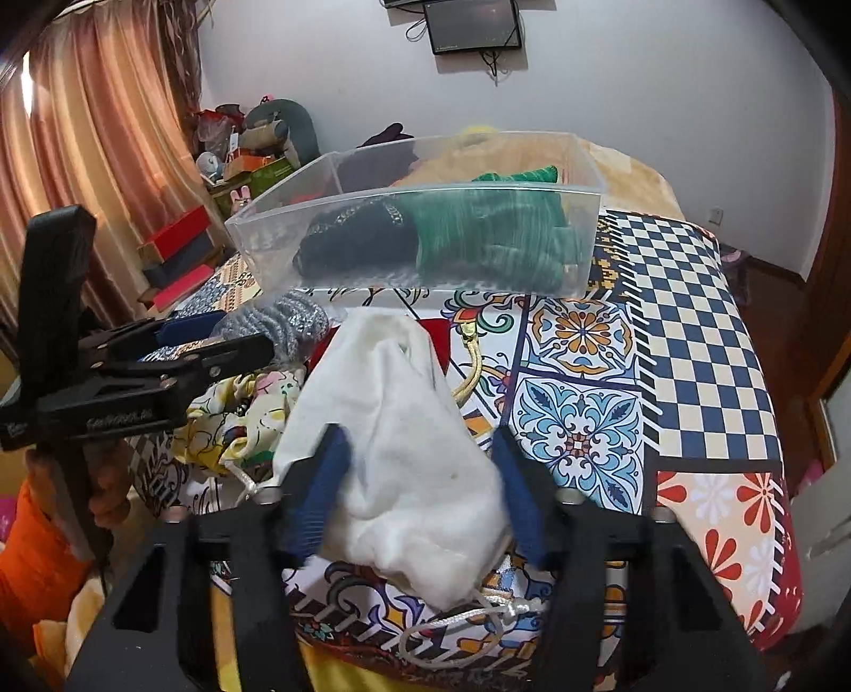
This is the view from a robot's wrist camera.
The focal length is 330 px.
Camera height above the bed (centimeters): 12.7
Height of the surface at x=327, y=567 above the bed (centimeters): 0.0
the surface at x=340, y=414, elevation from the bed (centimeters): 3.1
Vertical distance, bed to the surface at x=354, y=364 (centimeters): 3.4
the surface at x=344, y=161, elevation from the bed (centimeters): 6.5
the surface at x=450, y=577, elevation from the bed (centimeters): 2.3
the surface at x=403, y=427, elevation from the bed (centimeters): 3.5
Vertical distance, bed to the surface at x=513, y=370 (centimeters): 0.0
